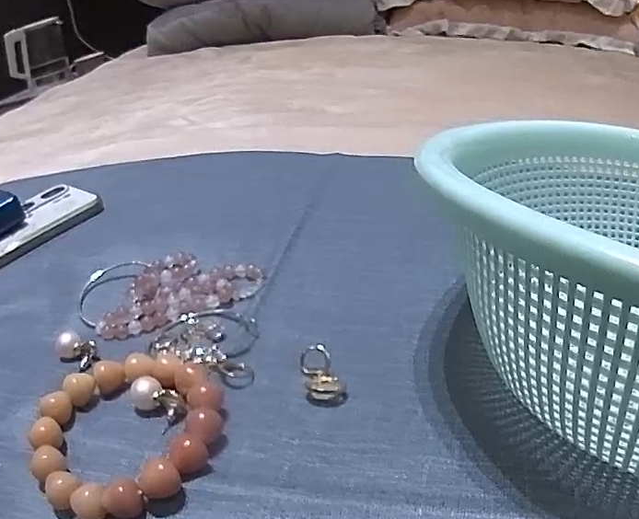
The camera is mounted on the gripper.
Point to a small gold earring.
(x=321, y=377)

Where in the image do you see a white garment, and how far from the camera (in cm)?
I can't spot any white garment.

